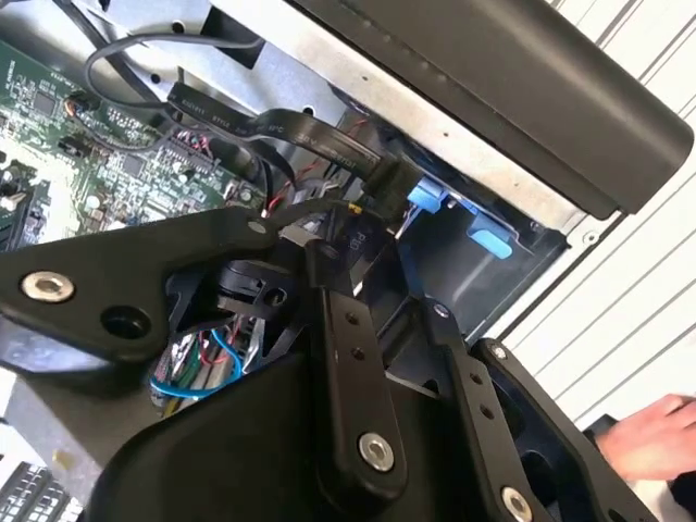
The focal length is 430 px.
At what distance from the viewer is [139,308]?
7.1cm

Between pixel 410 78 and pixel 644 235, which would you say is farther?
pixel 644 235

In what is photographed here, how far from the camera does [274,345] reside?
4.27 inches

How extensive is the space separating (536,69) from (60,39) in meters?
0.28

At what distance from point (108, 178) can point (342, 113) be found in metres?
0.18

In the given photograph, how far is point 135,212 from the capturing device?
296 millimetres

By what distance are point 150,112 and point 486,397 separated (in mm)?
269

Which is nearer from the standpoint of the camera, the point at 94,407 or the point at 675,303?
the point at 94,407

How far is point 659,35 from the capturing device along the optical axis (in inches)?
10.05

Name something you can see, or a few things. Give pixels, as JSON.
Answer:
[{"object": "black disk wire", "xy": [272, 125]}]

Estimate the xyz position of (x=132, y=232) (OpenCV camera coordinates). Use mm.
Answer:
(-43, -5, 87)

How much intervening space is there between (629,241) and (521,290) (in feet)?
0.74

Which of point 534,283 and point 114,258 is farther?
point 534,283

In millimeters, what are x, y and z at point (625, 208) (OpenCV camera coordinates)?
(88, -16, 134)

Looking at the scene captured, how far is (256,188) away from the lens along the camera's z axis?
0.29 meters

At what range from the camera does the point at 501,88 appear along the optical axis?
0.390 ft

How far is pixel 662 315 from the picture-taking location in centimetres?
35.6

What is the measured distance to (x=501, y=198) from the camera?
13.6 centimetres
